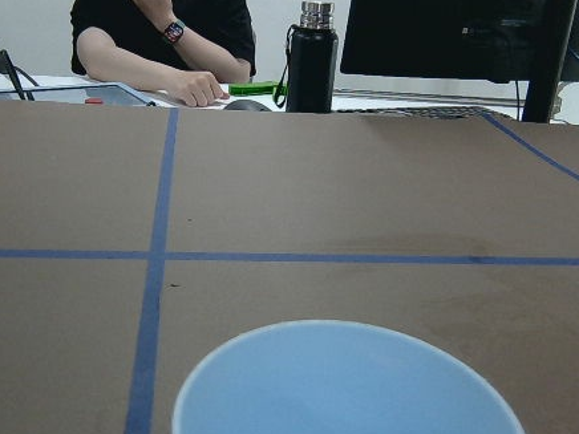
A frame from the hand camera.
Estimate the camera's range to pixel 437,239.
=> That's 45.2 cm.
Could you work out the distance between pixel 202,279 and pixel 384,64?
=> Roughly 60.0 cm in a straight line.
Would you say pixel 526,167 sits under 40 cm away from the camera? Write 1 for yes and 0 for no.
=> 0
